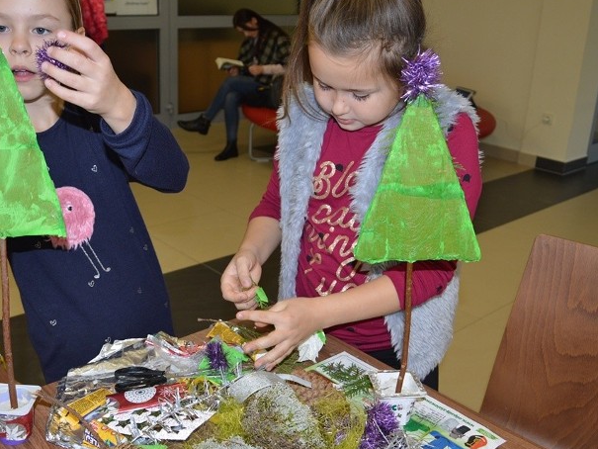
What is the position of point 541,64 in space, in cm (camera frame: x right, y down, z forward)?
(185, -122, 510)

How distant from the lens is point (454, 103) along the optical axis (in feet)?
3.75

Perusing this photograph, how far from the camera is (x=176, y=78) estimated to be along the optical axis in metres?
5.85

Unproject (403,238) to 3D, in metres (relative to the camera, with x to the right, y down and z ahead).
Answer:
(0.15, 0.02, 0.92)

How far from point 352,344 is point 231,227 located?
2.43 m

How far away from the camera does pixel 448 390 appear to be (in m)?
2.30

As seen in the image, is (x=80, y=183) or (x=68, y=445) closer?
(x=68, y=445)

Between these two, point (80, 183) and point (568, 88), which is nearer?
point (80, 183)

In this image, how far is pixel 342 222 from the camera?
49.9 inches

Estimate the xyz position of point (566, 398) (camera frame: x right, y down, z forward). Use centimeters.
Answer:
(51, 33, 127)

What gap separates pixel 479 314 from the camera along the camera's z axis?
2.87m

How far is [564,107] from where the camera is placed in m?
5.02

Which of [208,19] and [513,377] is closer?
[513,377]

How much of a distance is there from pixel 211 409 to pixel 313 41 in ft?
2.00

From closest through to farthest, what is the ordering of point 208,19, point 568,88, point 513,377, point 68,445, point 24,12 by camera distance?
point 68,445
point 24,12
point 513,377
point 568,88
point 208,19

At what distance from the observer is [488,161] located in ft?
17.8

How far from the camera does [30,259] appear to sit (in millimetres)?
1252

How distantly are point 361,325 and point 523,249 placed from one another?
8.35ft

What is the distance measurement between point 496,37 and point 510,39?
131 millimetres

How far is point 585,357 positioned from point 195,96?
211 inches

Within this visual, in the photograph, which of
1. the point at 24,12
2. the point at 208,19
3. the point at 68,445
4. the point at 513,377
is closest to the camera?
the point at 68,445

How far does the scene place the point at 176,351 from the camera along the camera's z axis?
1069 mm

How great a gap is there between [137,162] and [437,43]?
636 millimetres
